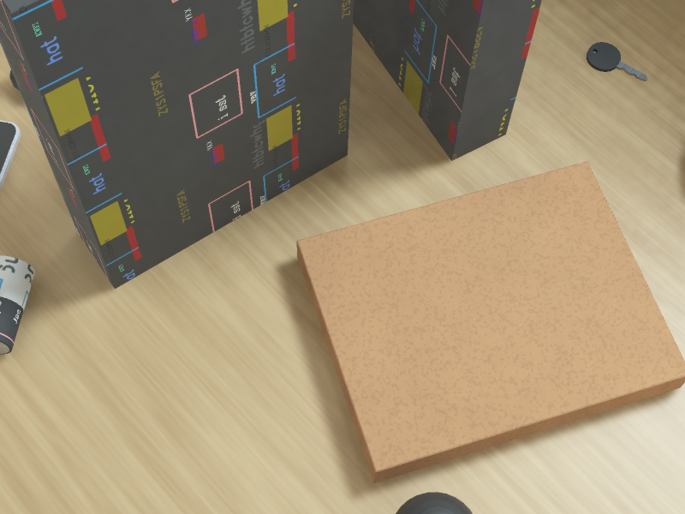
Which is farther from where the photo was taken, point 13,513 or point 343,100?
point 343,100

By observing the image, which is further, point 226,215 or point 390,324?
point 226,215

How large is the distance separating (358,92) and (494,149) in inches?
4.59

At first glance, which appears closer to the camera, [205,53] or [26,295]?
[205,53]

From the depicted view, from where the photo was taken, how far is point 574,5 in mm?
936

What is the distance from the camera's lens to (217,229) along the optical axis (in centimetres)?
83.3

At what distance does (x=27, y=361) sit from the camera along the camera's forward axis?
0.786m

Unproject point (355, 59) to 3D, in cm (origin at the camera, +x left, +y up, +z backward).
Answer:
(-1.1, 15.8, -90.7)

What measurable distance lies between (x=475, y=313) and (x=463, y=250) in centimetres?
4.9

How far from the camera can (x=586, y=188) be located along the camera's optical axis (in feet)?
2.708

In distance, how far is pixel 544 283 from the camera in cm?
79.0

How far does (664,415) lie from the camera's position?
2.547 feet

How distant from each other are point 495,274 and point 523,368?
0.072 meters

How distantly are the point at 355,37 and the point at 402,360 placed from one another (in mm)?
294

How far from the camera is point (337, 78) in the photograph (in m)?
0.766

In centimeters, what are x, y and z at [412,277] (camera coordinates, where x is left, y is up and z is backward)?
(-4.9, -1.5, -79.0)

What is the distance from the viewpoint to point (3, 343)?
0.766 meters
